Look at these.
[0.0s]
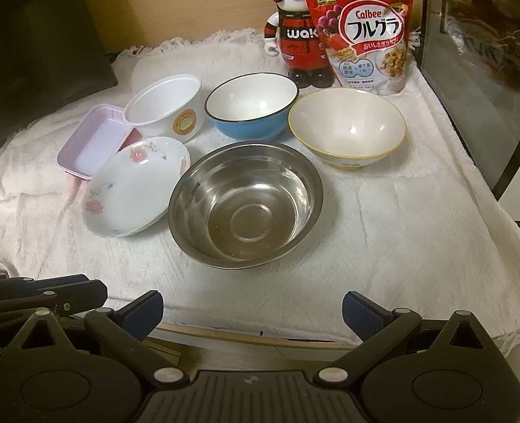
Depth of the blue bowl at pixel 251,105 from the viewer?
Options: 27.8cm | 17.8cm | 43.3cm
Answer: 43.3cm
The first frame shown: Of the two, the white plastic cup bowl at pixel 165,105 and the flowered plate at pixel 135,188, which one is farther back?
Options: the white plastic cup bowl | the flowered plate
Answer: the white plastic cup bowl
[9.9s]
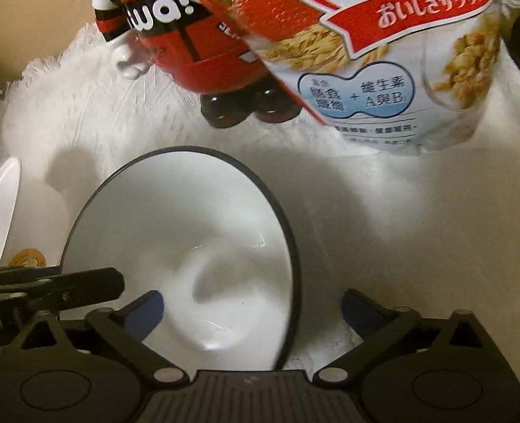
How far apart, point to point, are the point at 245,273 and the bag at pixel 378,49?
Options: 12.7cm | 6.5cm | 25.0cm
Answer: 12.7cm
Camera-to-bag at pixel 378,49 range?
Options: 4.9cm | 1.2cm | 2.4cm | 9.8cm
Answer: 9.8cm
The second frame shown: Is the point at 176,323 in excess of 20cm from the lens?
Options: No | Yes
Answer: No
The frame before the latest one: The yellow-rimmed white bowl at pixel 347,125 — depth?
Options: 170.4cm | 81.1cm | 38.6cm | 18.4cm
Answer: 38.6cm
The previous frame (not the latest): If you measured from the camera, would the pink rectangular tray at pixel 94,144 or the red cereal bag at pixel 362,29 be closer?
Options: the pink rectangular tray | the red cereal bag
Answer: the red cereal bag
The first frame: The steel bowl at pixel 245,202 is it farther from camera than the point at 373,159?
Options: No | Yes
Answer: Yes
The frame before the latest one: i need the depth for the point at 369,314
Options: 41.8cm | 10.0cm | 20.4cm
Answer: 10.0cm
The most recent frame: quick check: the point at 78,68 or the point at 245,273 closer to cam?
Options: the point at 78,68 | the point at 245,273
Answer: the point at 245,273
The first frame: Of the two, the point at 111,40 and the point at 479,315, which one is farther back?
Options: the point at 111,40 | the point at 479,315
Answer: the point at 111,40
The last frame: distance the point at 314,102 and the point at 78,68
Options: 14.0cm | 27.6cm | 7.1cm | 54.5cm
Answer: 27.6cm
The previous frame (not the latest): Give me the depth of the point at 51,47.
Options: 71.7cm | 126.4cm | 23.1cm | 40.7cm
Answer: 40.7cm
